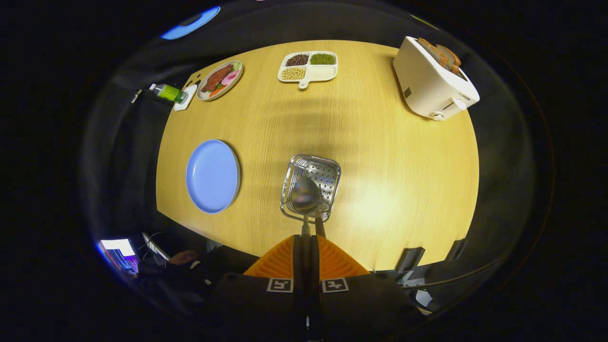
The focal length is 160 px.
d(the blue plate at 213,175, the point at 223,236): 19.9 cm
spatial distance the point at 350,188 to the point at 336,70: 33.3 cm
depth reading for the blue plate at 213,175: 36.9 cm
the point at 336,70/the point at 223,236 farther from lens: The point at 223,236
